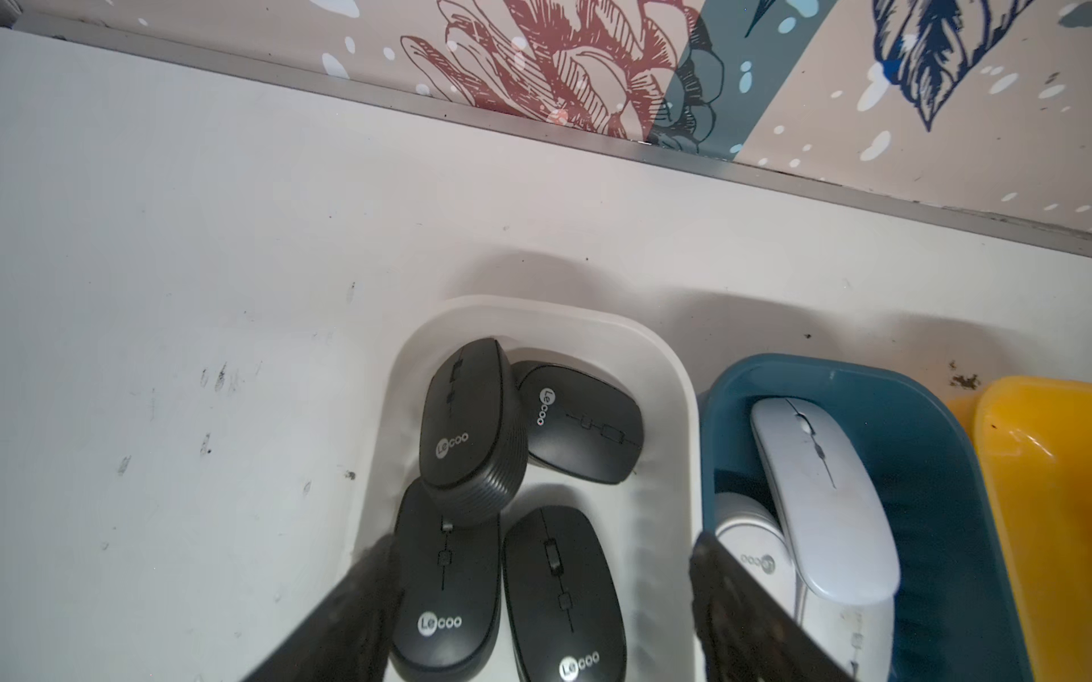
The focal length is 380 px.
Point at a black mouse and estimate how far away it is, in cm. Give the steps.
Location: (559, 586)
Endpoints: (507, 606), (614, 588)
Size in the image = sqrt((614 - 507)^2 + (606 - 588)^2) = 109 px
Real size: about 5.8 cm
Depth = focal length * real size / size in the image = 380 * 5.8 / 109 = 20.2 cm
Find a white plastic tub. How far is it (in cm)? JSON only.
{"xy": [642, 512], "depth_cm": 22.9}
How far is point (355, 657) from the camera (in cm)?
7.5
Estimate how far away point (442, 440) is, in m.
0.197
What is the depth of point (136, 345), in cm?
23.5
